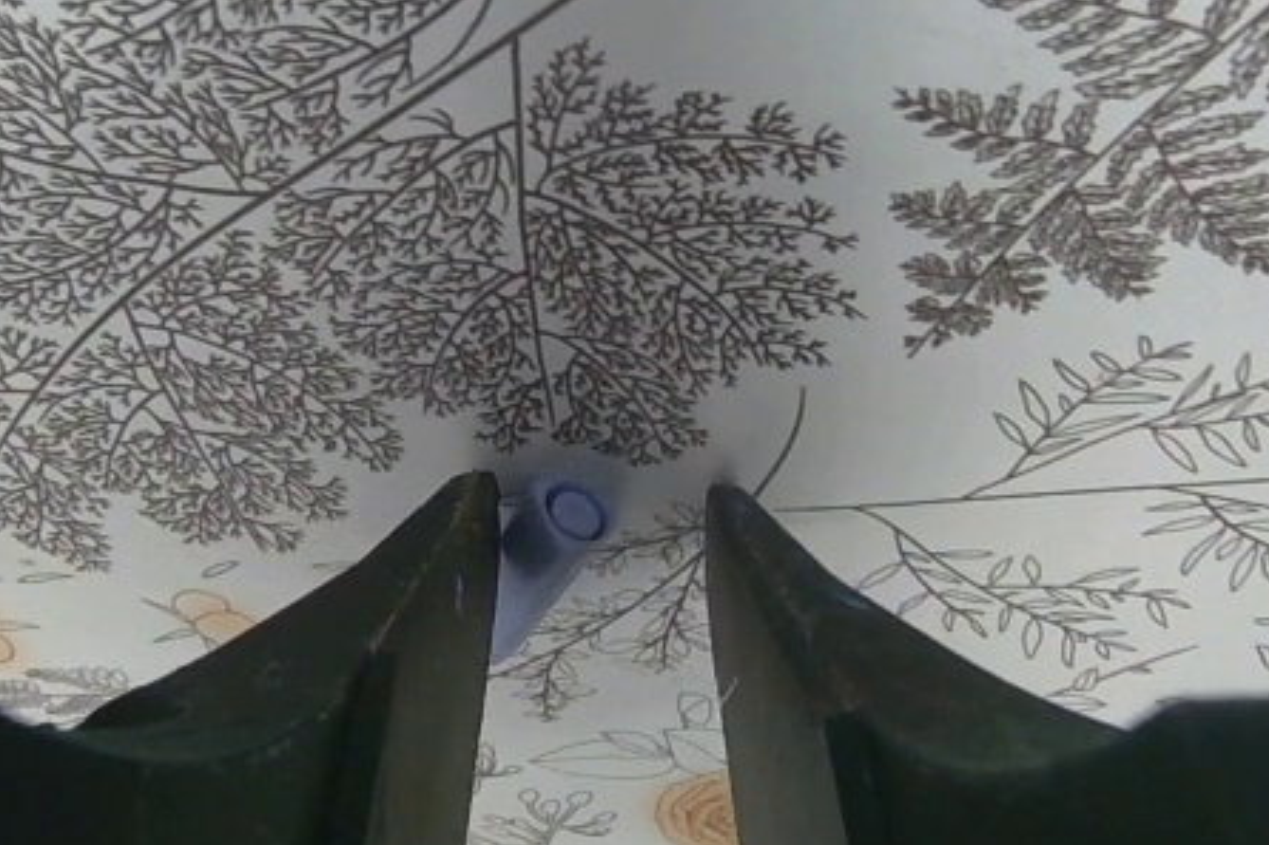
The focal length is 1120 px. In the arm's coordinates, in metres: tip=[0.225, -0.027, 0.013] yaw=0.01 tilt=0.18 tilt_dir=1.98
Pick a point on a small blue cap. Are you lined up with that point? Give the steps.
Small blue cap: pixel (550, 524)
Spot straight below the gripper: (599, 499)
Offset right in the image: about -0.007 m
Offset up in the image: about -0.002 m
Image right, in the arm's axes = (cos(yaw), sin(yaw)) = (cos(0.01), sin(0.01)) = (1.000, 0.010)
Image up, in the arm's axes = (-sin(yaw), cos(yaw)) = (-0.010, 1.000)
Move = offset right * image right + offset up * image up = -0.007 * (1.000, 0.010) + (-0.002) * (-0.010, 1.000) = (-0.007, -0.002) m
New position = tip + move = (0.225, -0.027) + (-0.007, -0.002) = (0.218, -0.029) m
Distance to move = sqrt((-0.007)^2 + (-0.002)^2) = 0.007 m
Lined up (within 0.02 m)? 0.007 < 0.02, so yes
